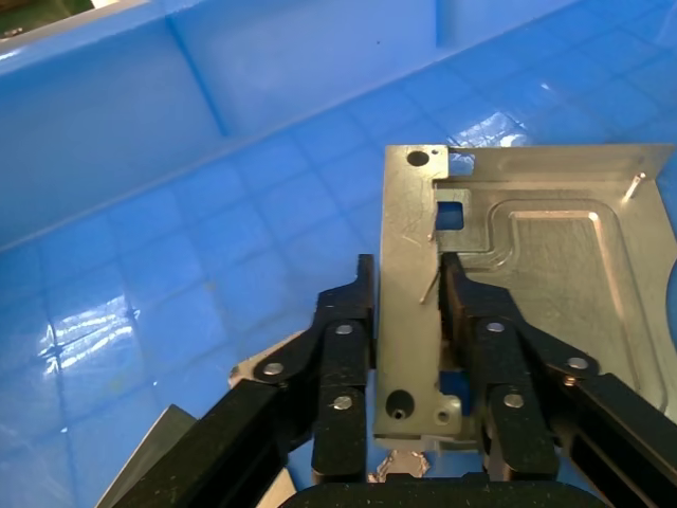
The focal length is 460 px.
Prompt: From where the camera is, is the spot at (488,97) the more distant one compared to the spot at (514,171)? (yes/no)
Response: Yes.

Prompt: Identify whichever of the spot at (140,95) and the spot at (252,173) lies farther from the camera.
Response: spot at (252,173)

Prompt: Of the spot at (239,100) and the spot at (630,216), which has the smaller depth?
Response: spot at (630,216)

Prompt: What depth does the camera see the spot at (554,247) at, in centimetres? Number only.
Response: 18.5

